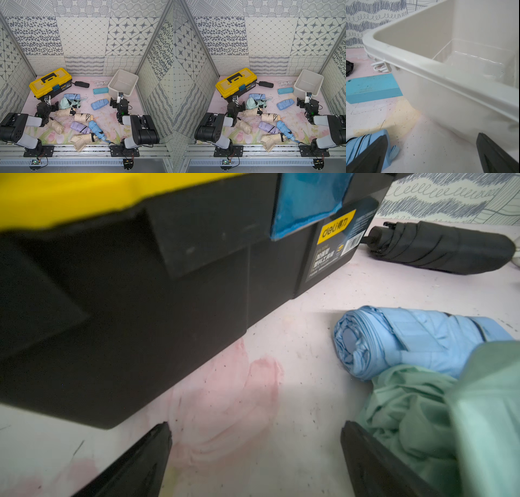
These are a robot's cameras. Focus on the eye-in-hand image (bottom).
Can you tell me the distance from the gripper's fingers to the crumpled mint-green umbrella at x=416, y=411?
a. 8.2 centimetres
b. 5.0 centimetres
a.
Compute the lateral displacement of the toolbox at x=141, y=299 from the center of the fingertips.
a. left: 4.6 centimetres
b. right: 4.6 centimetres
a.
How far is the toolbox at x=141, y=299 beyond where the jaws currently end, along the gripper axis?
0.9 centimetres
